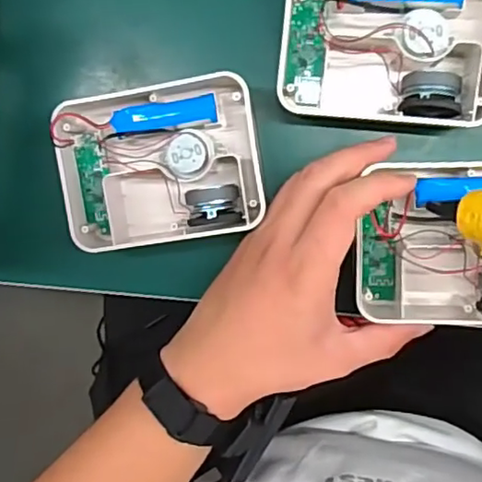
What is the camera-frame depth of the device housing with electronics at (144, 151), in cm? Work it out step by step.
Opposite edges: (59, 177), (258, 145)
Physical size across the line of sight ~ 13.4 cm
Apparent size = sqrt((258 - 59)**2 + (177 - 145)**2) = 202 px
Focal length ~ 610 px
Depth = focal length * physical size / apparent size = 610 * 13.4 / 202 = 40.5 cm
